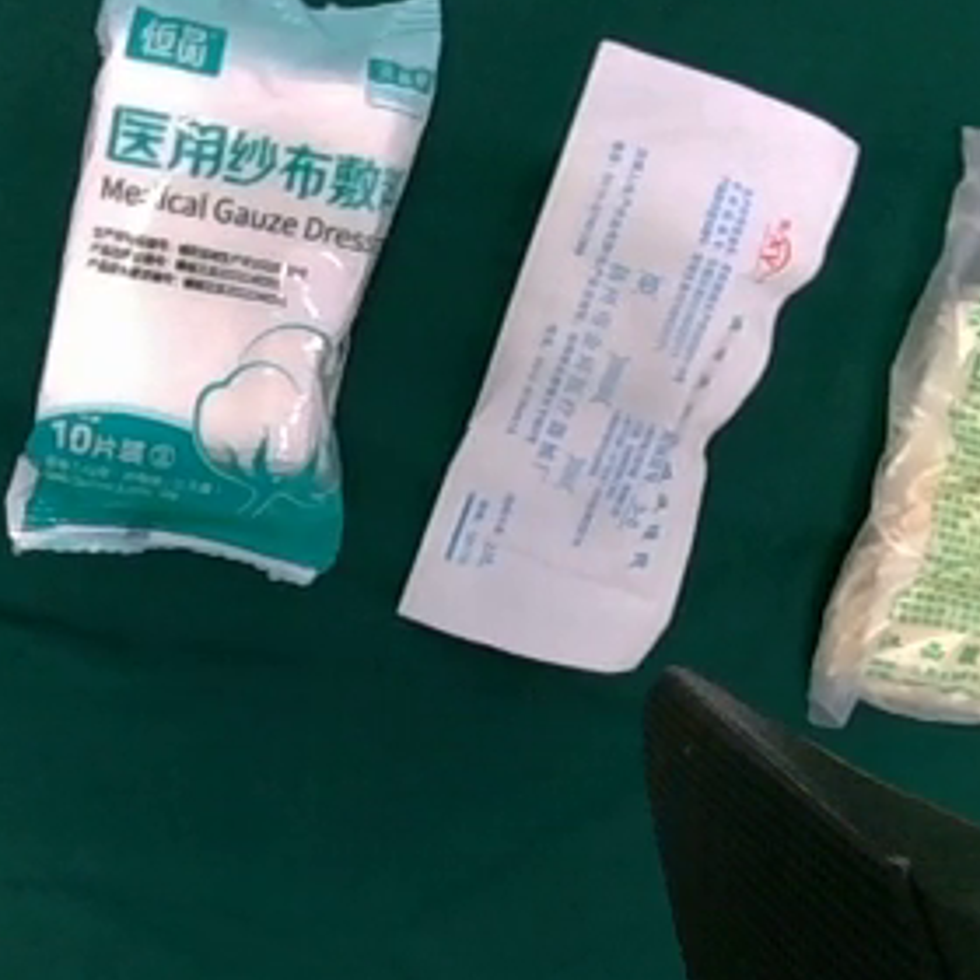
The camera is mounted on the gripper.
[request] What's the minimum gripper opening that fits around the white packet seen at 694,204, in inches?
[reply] About 1.9 inches
